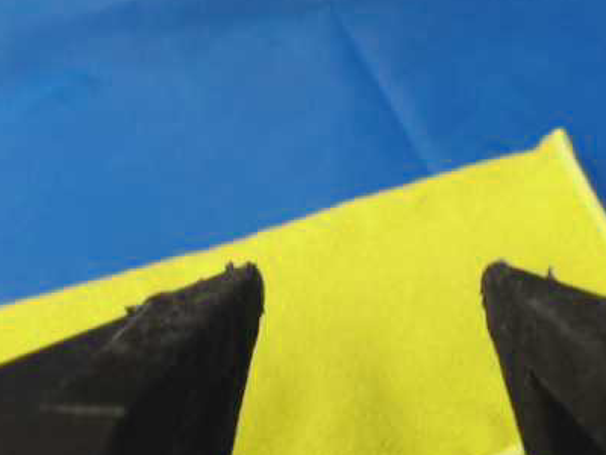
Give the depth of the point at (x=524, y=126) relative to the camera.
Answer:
The distance from the camera to the point at (x=524, y=126) is 450 mm.
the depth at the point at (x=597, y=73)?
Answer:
The point at (x=597, y=73) lies at roughly 469 mm from the camera.
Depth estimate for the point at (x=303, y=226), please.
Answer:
The camera is separated from the point at (x=303, y=226) by 415 mm.
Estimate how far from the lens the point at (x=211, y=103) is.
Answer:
The picture puts the point at (x=211, y=103) at a depth of 481 mm.
